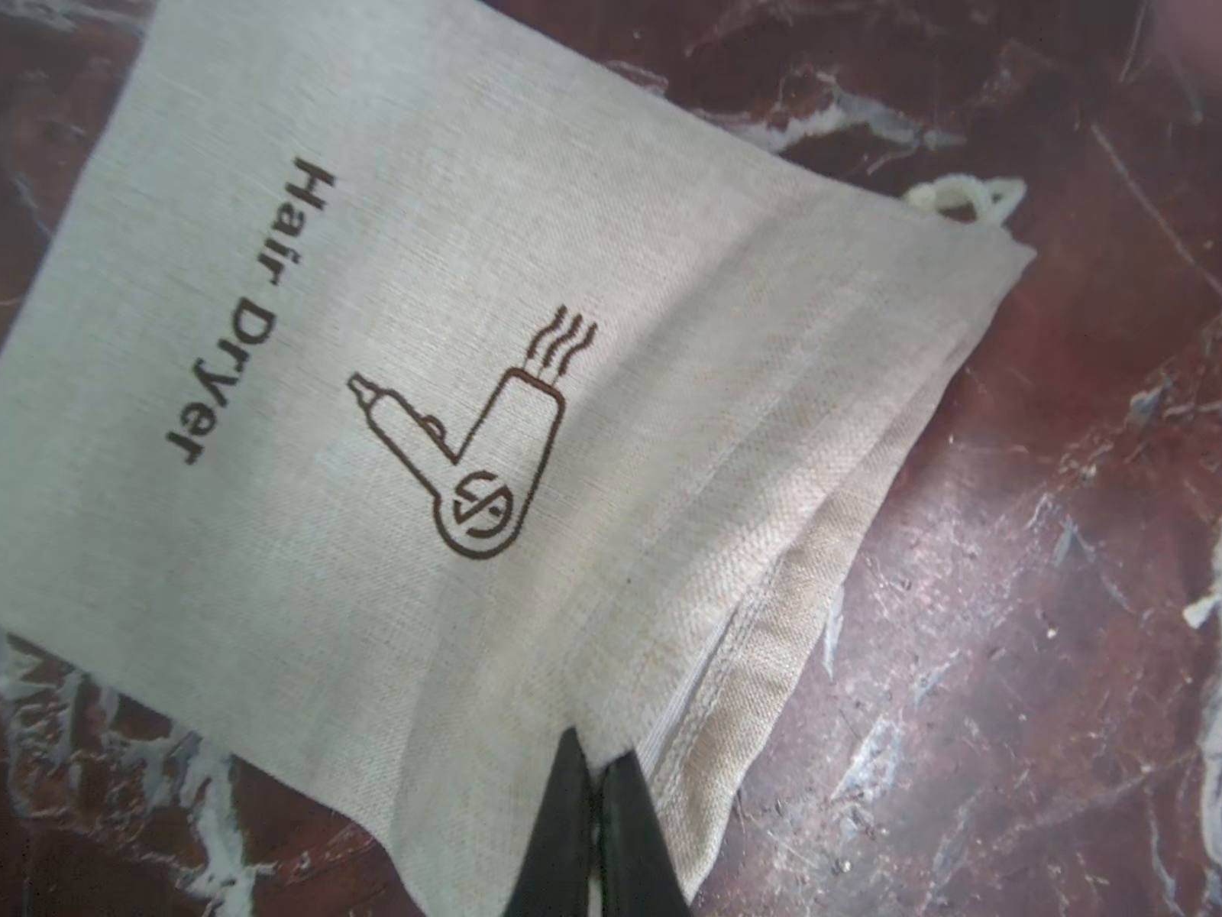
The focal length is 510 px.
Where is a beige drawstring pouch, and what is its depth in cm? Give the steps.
Position in the image: (455, 406)
Endpoints: (54, 244), (822, 624)
Size in the image = √((822 − 54)² + (624 − 244)²) = 857 px
Physical size ≈ 25.2 cm
Distance = focal length × physical size / size in the image = 510 × 25.2 / 857 = 15.0 cm
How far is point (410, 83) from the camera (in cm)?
15.0
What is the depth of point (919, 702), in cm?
14.4
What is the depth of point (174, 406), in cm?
15.4
